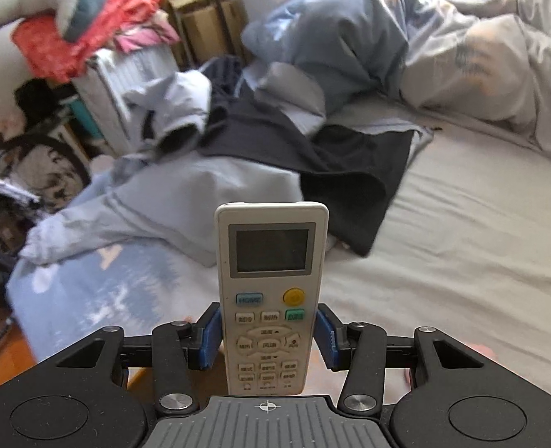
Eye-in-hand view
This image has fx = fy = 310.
How long would a straight line from pixel x=133, y=130 to pixel x=95, y=373 be? (Unit: m)
Answer:
0.75m
How far into the scene is pixel x=497, y=86, counting from the camera? (Unit: m)
Answer:
0.48m
What distance is pixel x=46, y=181 from the camera at? (Unit: m)
Answer:
1.21m
What's the distance to pixel x=393, y=190 from the camera position? (Unit: m)
Answer:
0.48m
Camera distance of pixel x=133, y=130? (Unit: m)
Answer:
0.69m
whats closer to the camera pixel x=246, y=302 or pixel x=95, y=373
Answer:
pixel x=95, y=373
What's the distance to pixel x=520, y=257 from the camera position? (Unit: m)
Answer:
0.35m
